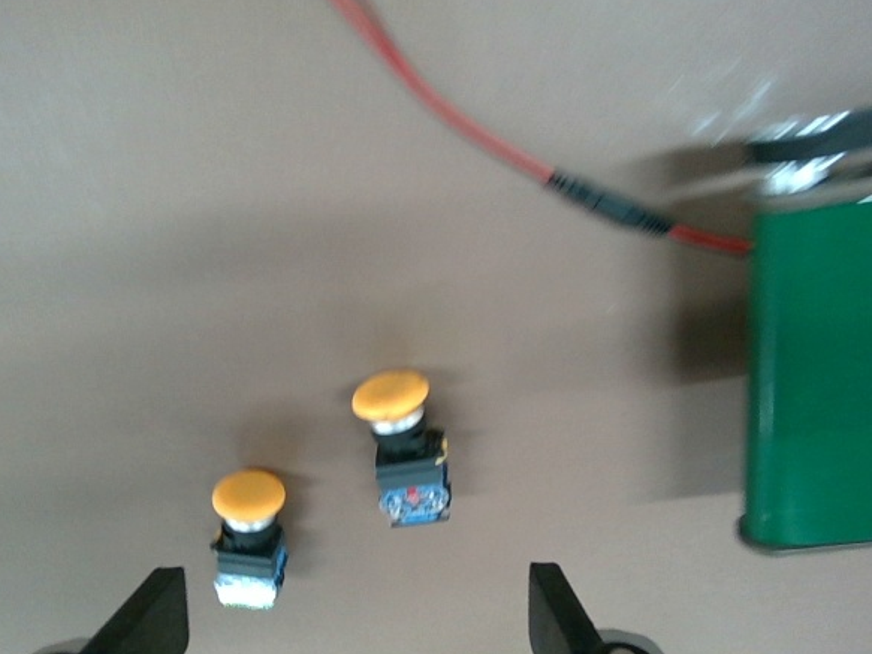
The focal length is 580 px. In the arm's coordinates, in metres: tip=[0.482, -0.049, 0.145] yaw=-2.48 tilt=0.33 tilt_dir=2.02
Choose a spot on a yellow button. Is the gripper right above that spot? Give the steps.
Yellow button: pixel (391, 395)
Where the gripper would land: (398, 362)
Error right in the image: about -0.003 m
Error up in the image: about -0.008 m
Image right, in the arm's axes = (cos(yaw), sin(yaw)) = (cos(-2.48), sin(-2.48)) = (-0.789, -0.614)
Image up, in the arm's axes = (-sin(yaw), cos(yaw)) = (0.614, -0.789)
Move = error right * image right + error up * image up = -0.003 * (-0.789, -0.614) + (-0.008) * (0.614, -0.789) = (-0.003, 0.008) m
Target = tip + move = (0.482, -0.049) + (-0.003, 0.008) = (0.479, -0.041) m
Length of the move = sqrt((-0.003)^2 + 0.008^2) = 0.009 m
Lined up (within 0.02 m)? 0.009 < 0.02, so yes
